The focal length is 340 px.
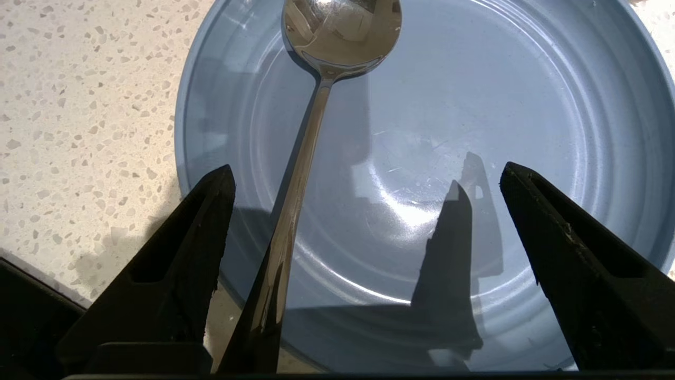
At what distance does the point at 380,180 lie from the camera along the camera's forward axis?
0.145 meters

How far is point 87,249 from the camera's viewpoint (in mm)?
135

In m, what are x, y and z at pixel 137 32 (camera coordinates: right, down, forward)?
(-0.088, -0.072, 0.150)

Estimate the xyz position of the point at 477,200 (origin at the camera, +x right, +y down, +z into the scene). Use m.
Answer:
(0.061, 0.002, 0.147)

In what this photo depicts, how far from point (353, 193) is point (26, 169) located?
0.134 m

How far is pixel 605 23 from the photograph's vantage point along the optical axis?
140 mm

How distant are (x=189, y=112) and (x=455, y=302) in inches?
4.98

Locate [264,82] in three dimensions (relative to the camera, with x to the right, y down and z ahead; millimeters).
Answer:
(-30, -47, 142)

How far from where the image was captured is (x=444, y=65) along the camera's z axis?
152mm

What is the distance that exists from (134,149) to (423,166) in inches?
4.84

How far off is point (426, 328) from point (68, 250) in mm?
146

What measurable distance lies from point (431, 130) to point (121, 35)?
14.3 cm

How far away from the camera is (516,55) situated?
15.2 centimetres

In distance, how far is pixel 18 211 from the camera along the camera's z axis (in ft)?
0.443

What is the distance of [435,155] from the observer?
0.149m

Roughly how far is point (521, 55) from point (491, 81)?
18mm

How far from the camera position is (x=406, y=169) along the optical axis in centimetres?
14.7

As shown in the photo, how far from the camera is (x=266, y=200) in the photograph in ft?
0.451
